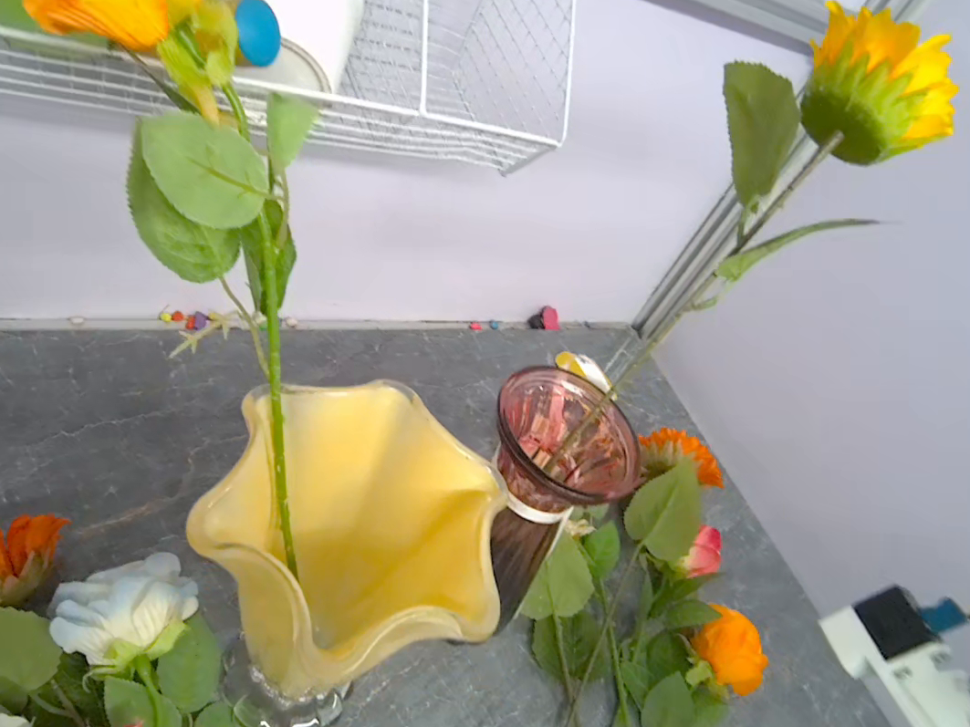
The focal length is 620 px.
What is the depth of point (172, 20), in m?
0.216
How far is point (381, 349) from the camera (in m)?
0.676
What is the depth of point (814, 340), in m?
0.699
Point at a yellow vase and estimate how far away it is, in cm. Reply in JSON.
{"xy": [396, 495], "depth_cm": 34.0}
